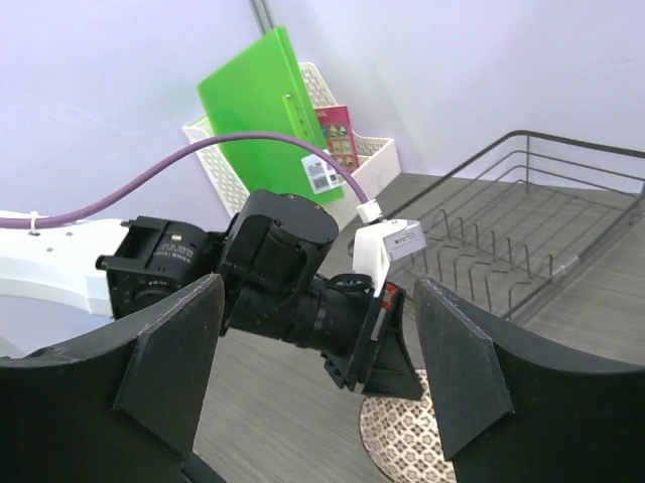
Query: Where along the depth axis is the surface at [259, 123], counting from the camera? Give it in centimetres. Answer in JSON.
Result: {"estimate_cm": 75}
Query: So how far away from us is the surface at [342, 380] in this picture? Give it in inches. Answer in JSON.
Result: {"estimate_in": 13}
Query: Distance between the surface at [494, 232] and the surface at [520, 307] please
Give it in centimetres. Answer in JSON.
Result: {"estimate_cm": 17}
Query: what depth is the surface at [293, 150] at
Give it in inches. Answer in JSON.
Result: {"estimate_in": 29}
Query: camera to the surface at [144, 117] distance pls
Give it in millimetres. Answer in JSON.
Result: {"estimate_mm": 744}
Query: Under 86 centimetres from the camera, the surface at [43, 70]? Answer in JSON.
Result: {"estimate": true}
